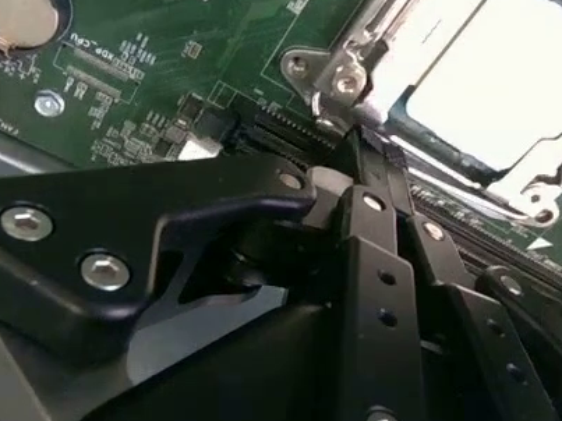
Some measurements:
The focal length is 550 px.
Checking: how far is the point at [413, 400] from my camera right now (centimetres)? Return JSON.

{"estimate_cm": 7.1}

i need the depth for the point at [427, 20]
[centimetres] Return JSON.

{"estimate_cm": 13.3}

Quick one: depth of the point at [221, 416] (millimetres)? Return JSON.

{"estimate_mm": 67}

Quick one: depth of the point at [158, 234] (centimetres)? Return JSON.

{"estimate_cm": 8.5}

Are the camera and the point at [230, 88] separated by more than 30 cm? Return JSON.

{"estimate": false}

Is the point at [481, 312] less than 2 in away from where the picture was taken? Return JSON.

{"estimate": false}

